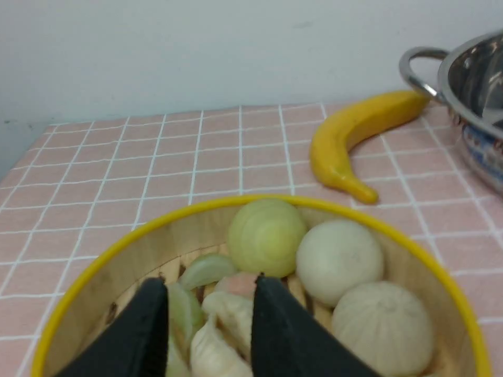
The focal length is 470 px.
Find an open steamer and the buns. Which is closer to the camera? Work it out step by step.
Open steamer: pixel (131, 251), depth: about 34.8 cm
Buns: pixel (337, 258), depth: about 29.4 cm
Comparison: 29.4 < 34.8
Closer: buns
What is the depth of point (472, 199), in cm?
39.1
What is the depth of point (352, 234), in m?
0.302
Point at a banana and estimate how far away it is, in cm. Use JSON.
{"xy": [350, 136], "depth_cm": 46.6}
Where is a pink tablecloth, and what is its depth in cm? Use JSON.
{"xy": [177, 156], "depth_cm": 52.6}
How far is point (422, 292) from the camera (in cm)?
28.7
